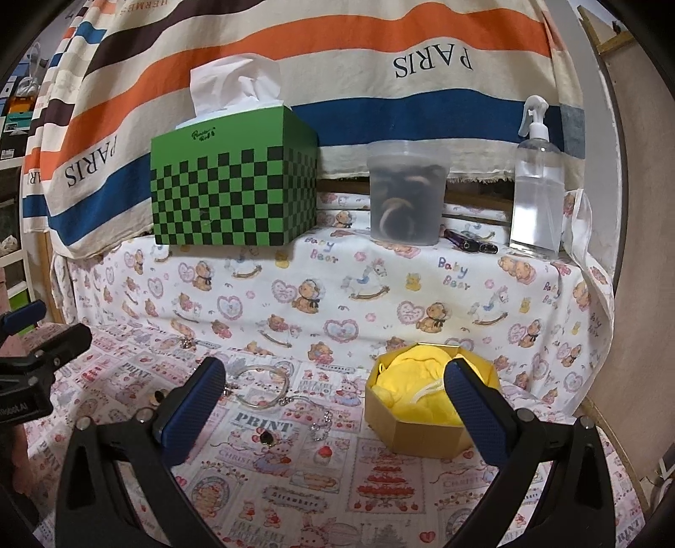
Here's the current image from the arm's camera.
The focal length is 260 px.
nearest to cam (the spot at pixel (203, 447)|the spot at pixel (336, 183)) - The spot at pixel (203, 447).
camera depth of the spot at pixel (383, 365) - 9.7 in.
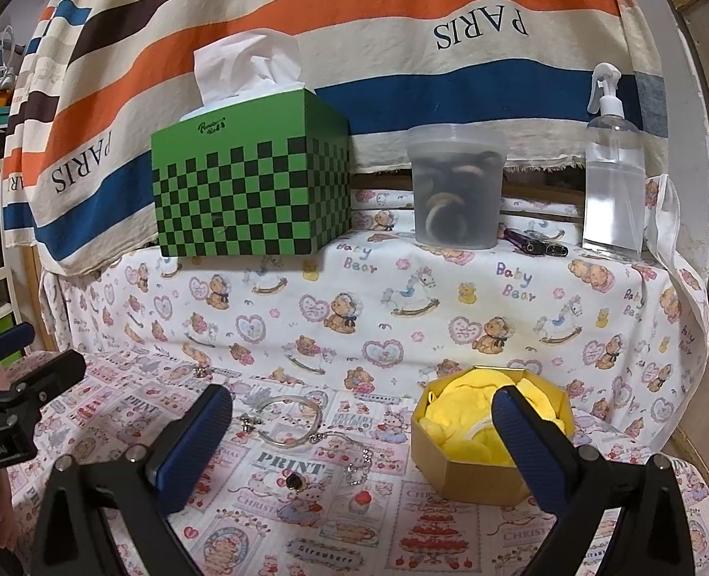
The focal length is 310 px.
nearest to cam (the spot at pixel (149, 220)|the spot at pixel (434, 537)) - The spot at pixel (434, 537).
camera depth of the spot at pixel (506, 270) - 8.5 in.
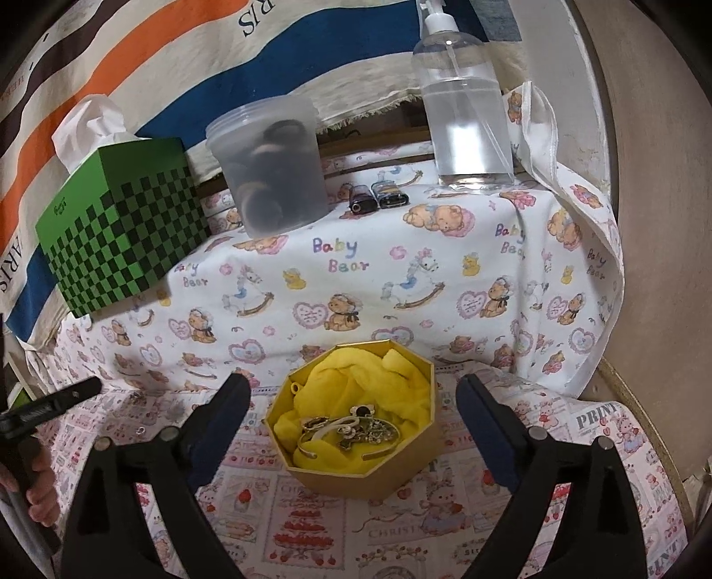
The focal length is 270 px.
nearest to cam (the spot at pixel (193, 105)|the spot at pixel (246, 484)) - The spot at pixel (246, 484).
camera depth of the spot at pixel (171, 115) - 7.8 in.
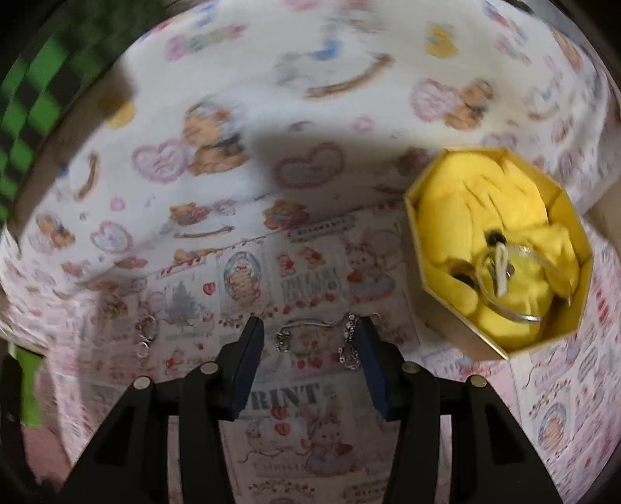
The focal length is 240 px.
nearest to cam (the spot at pixel (298, 259)|the spot at pixel (154, 149)) - The spot at pixel (154, 149).
camera depth of the spot at pixel (491, 253) - 4.0 in.
